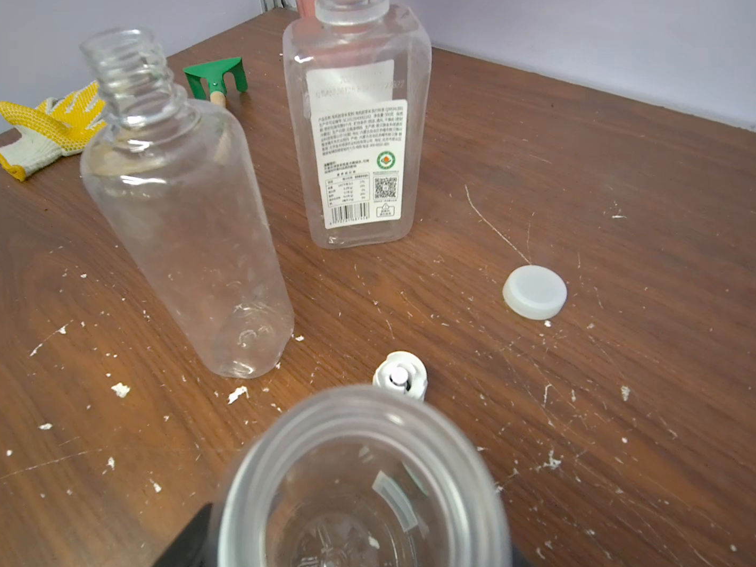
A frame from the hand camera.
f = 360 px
When the slim cylindrical bottle @ column 362, row 512 and the ribbed nozzle cap @ column 399, row 376 are compared by camera distance, the farther is the ribbed nozzle cap.
The rounded bottle @ column 184, row 230 has a width of 7.0 cm.
The depth at the square labelled bottle @ column 354, row 137 is 23.8 cm.
In camera coordinates, the flat white cap @ column 535, row 291 has a depth of 26.6 cm.
The rounded bottle @ column 184, row 230 has a depth from the camera of 16.0 cm.
